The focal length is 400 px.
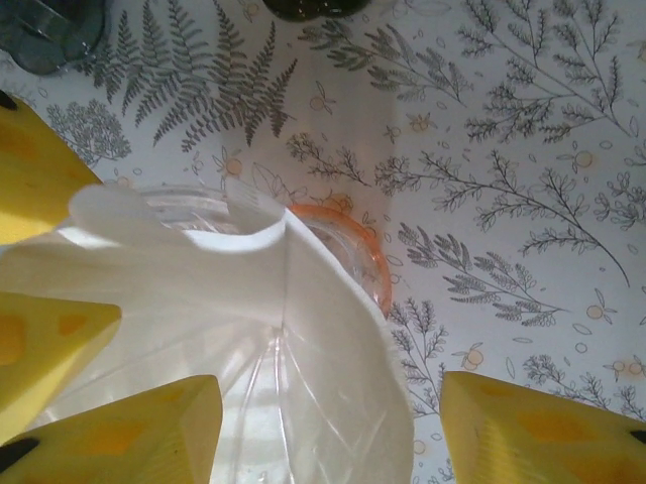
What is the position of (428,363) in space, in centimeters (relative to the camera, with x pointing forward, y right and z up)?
(24.7, 6.4, -7.7)

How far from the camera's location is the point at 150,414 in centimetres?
7.1

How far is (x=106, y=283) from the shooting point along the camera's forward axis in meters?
0.10

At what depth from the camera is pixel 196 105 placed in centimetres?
25.8

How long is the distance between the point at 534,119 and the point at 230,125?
0.609ft

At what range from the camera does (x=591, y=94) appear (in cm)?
22.2

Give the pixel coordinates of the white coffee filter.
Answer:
[252, 304]

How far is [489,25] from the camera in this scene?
227 mm

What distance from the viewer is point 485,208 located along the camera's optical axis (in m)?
0.23

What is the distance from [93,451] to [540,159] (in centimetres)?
24.6

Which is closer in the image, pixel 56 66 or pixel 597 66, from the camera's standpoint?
pixel 597 66

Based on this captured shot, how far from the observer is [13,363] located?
0.241 ft

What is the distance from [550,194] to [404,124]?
0.312ft

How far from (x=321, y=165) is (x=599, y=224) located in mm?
167

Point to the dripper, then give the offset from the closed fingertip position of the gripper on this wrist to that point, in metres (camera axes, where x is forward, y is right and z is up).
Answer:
(362, 243), offset (0.155, 0.022, 0.034)

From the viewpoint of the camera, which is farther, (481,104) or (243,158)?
(243,158)

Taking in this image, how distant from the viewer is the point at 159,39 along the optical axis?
0.26 metres

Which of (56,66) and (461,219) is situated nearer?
(461,219)

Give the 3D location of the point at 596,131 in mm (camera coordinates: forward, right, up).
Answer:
(223, 154, 63)
